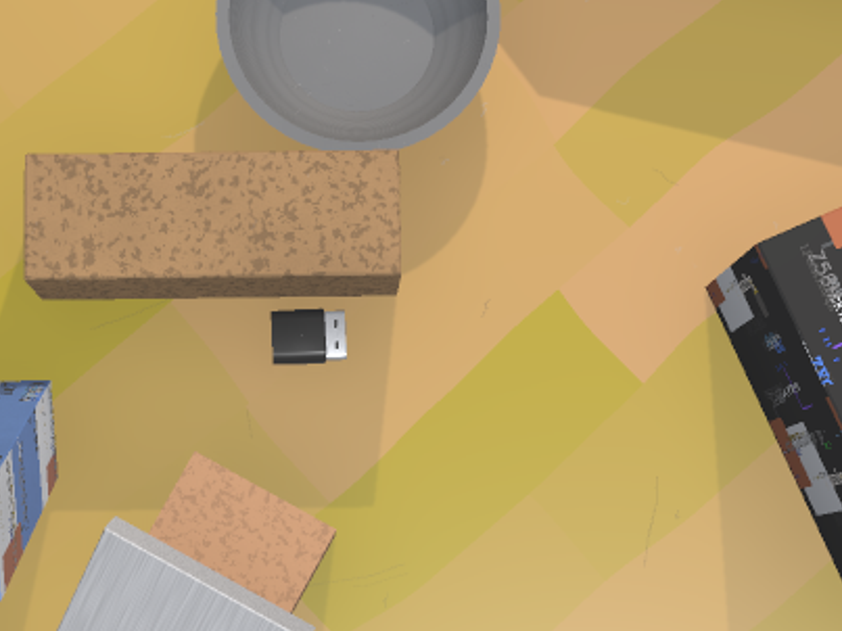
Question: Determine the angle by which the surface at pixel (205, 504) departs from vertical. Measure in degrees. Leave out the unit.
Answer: 90

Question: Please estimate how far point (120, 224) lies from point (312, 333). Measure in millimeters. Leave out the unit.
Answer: 82

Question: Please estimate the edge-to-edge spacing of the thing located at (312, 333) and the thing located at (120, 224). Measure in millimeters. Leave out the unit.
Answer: 5

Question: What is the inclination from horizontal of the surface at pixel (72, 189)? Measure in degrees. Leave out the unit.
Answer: 0

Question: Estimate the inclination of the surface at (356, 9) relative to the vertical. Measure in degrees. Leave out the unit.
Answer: 90

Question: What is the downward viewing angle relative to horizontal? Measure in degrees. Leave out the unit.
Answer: 80

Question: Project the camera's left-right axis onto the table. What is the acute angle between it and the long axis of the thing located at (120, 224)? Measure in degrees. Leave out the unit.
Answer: 1

